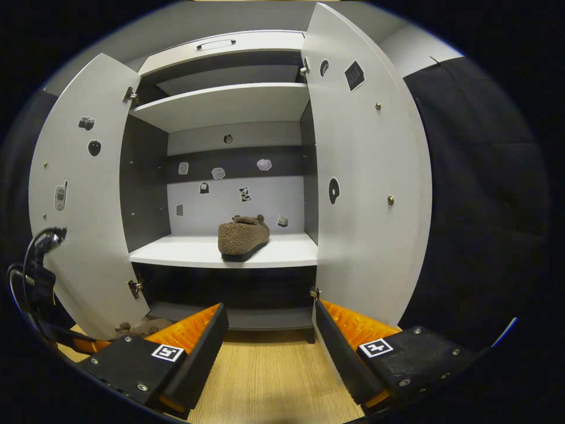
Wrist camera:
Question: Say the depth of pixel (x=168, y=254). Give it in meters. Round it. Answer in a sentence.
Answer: The estimated depth of pixel (x=168, y=254) from the camera is 0.41 meters.

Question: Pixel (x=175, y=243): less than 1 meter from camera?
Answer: yes

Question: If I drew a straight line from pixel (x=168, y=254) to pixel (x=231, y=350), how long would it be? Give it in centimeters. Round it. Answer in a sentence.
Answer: The real-world distance between pixel (x=168, y=254) and pixel (x=231, y=350) is approximately 36 centimeters.

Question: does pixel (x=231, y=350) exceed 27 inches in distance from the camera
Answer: no

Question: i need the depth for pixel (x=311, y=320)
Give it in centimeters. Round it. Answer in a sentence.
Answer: The distance between the lens and pixel (x=311, y=320) is 42 centimeters.

